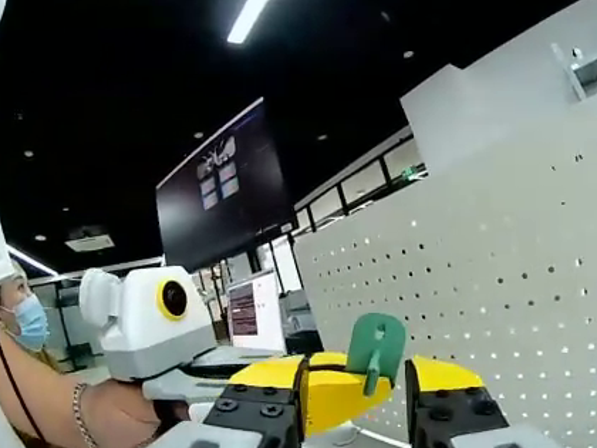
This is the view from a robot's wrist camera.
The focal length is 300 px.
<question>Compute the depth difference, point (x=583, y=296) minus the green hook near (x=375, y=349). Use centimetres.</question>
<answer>2.7</answer>
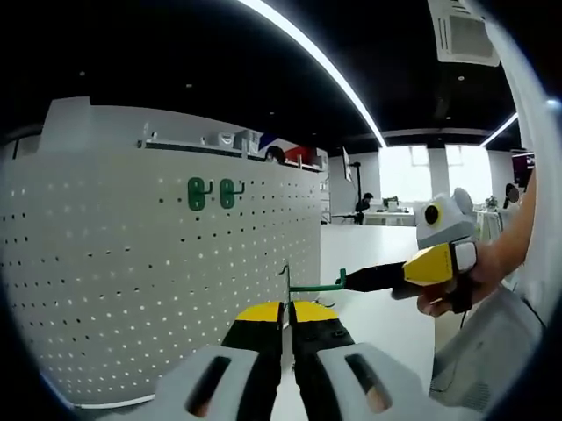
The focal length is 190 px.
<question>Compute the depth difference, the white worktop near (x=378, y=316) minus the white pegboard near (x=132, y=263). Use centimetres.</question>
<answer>22.7</answer>
